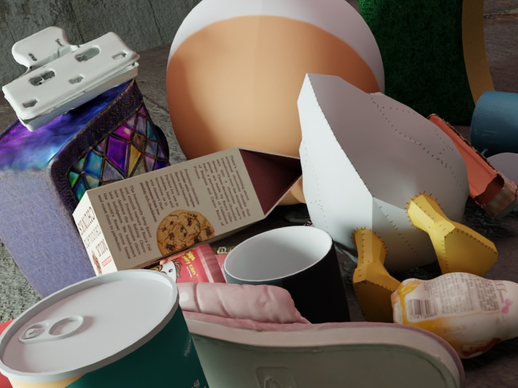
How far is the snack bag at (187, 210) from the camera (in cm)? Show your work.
Opposite edges: (82, 237), (302, 173)
Physical span: about 21.3 cm
Apparent span = sqrt((302 - 82)^2 + (237 - 173)^2) = 229 px
Focal length: about 660 px
Distance = focal length * physical span / apparent span = 660 * 21.3 / 229 = 61.4 cm
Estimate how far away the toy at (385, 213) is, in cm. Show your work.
Opposite edges: (306, 75), (483, 274)
Physical span: about 24.4 cm
Apparent span = sqrt((483 - 306)^2 + (274 - 75)^2) = 266 px
Distance = focal length * physical span / apparent span = 660 * 24.4 / 266 = 60.5 cm
